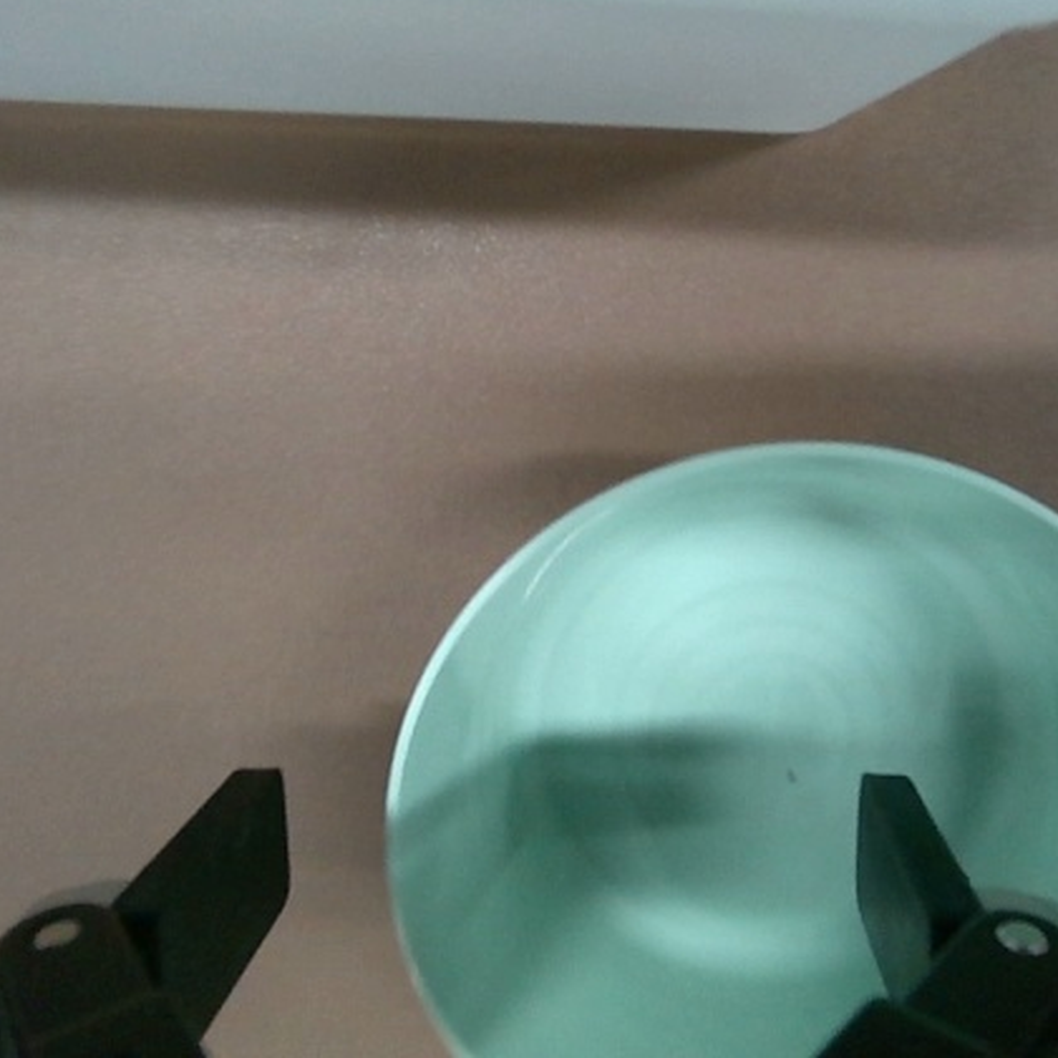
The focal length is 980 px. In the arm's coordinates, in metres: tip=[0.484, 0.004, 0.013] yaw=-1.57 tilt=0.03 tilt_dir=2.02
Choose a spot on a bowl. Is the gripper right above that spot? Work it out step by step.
Bowl: pixel (643, 729)
Going straight down, the gripper lands at: (579, 791)
Offset right in the picture ≈ 0.012 m
Offset up in the picture ≈ 0.012 m
Picture right, in the arm's axes = (cos(yaw), sin(yaw)) = (cos(-1.57), sin(-1.57)) = (0.001, -1.000)
Picture up, in the arm's axes = (-sin(yaw), cos(yaw)) = (1.000, 0.001)
Move = offset right * picture right + offset up * picture up = 0.012 * (0.001, -1.000) + 0.012 * (1.000, 0.001) = (0.012, -0.012) m
Target = tip + move = (0.484, 0.004) + (0.012, -0.012) = (0.496, -0.008) m
Length of the move = sqrt(0.012^2 + (-0.012)^2) = 0.017 m
Lined up (within 0.02 m)? 0.017 < 0.02, so yes
